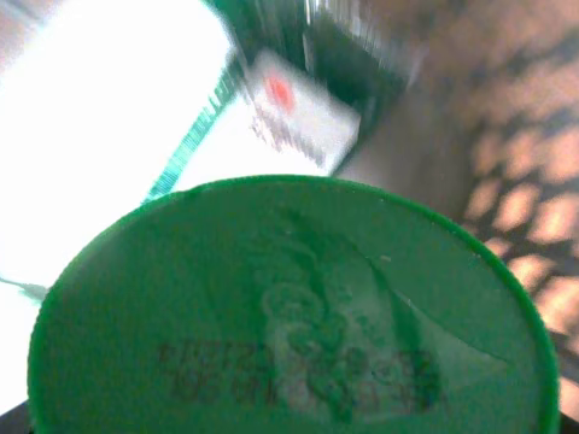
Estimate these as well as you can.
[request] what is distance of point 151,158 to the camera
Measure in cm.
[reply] Around 20.1 cm
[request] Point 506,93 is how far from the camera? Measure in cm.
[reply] Around 17.7 cm
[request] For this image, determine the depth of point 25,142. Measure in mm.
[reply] Around 195 mm
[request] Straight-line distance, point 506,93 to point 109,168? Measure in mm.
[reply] Around 194 mm
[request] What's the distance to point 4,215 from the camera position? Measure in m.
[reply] Around 0.200 m
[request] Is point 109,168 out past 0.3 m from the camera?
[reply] No
